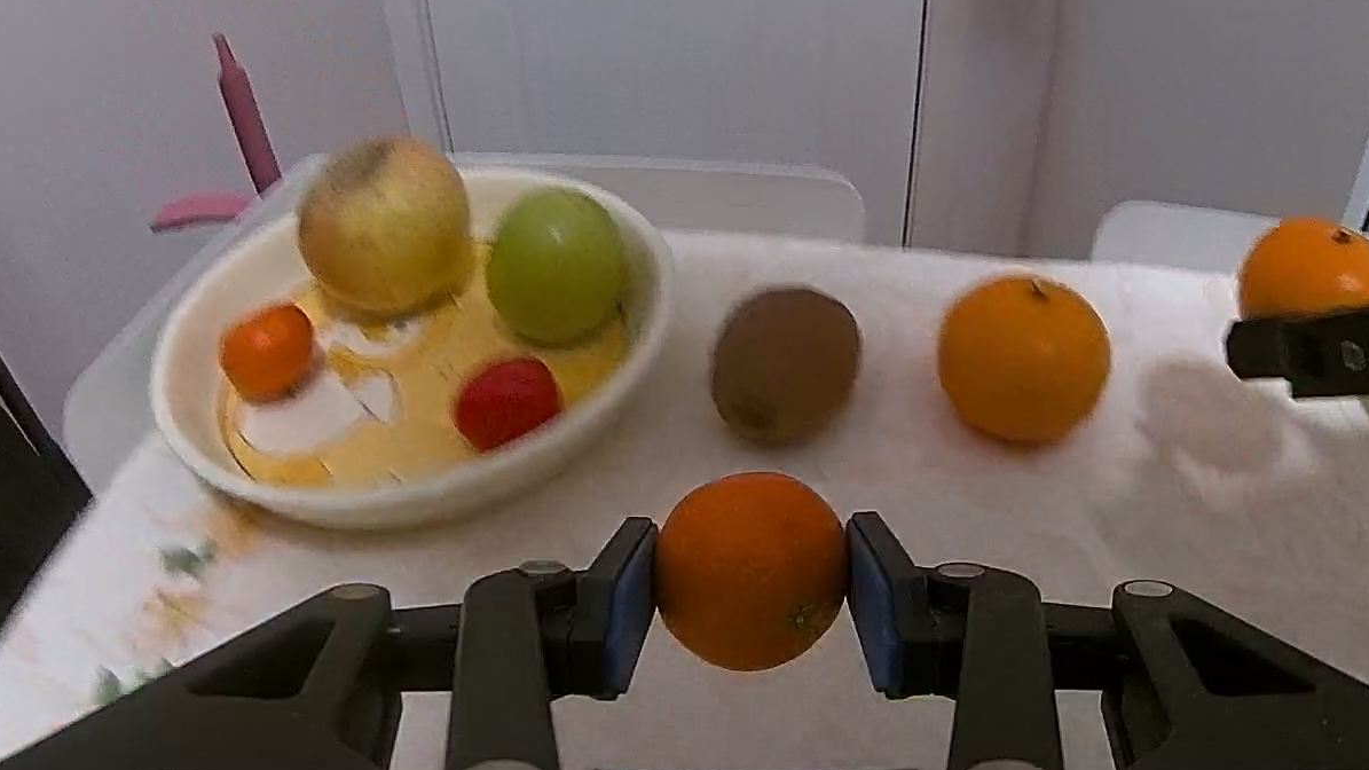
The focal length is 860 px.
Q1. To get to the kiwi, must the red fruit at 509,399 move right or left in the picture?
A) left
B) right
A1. B)

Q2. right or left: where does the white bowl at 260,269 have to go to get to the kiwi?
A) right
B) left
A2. A)

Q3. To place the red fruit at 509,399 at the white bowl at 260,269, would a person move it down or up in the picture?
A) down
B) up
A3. B)

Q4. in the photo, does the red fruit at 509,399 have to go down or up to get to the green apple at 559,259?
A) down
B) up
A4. B)

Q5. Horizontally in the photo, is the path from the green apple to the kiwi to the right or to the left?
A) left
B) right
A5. B)

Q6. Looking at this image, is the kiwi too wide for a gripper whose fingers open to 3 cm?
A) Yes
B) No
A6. A)

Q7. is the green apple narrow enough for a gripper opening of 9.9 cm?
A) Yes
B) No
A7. A)

